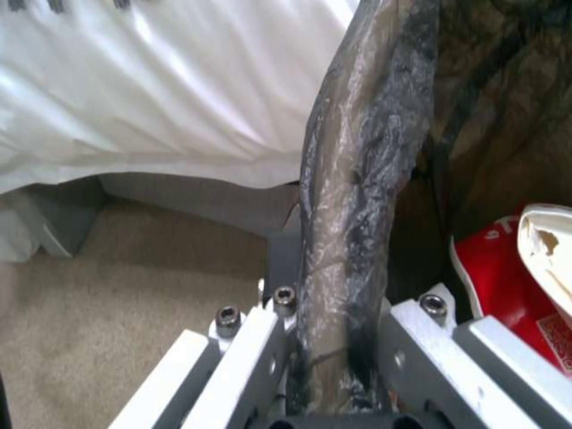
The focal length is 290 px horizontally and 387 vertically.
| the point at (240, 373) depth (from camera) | 75mm. |
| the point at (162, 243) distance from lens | 682mm. |
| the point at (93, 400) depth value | 513mm. |
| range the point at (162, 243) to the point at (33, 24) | 447mm. |
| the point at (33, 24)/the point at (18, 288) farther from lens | The point at (18, 288). |
